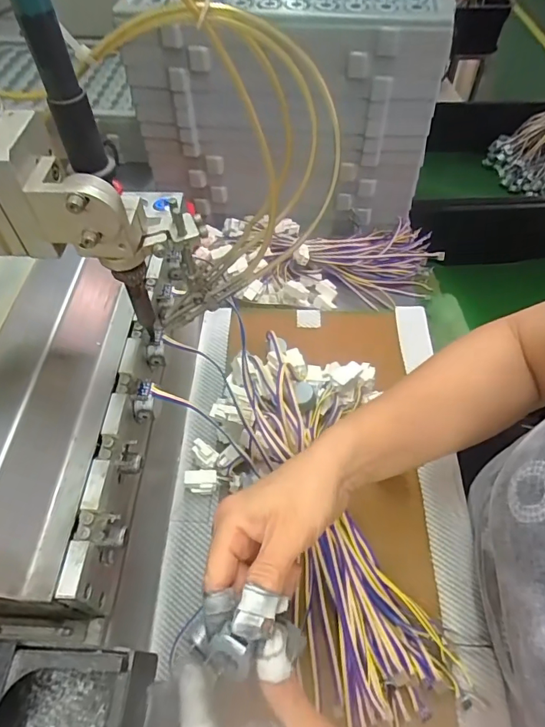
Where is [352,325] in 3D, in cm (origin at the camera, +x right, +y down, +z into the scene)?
(9.7, -4.6, 56.5)

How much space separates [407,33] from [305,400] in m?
0.444

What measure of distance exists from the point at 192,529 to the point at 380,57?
0.566 m

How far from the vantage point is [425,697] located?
1.150ft

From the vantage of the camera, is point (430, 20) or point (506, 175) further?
point (506, 175)

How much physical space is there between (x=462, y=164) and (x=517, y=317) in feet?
3.771

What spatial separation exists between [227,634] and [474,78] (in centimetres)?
243.2

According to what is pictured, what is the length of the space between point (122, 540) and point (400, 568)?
248 mm

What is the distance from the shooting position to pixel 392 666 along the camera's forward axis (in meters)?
0.345

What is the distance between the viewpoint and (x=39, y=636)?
0.278 metres

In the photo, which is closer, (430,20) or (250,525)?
(250,525)

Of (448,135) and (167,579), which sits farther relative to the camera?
(448,135)

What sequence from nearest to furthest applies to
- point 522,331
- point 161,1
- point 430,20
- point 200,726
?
point 200,726 → point 522,331 → point 430,20 → point 161,1

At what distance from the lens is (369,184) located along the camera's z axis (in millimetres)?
693

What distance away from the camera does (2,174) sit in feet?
0.658

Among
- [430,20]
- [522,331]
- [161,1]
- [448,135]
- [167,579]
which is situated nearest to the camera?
[522,331]

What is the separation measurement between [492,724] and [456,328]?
0.702 meters

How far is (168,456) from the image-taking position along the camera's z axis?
463 mm

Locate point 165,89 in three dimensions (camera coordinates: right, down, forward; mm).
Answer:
(-141, -360, 604)

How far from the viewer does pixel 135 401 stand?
12.16 inches

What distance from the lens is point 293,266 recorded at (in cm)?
64.7

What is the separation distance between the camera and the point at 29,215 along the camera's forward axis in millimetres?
218

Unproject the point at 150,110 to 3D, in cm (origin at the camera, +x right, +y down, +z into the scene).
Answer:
(-16.8, -34.8, 63.4)
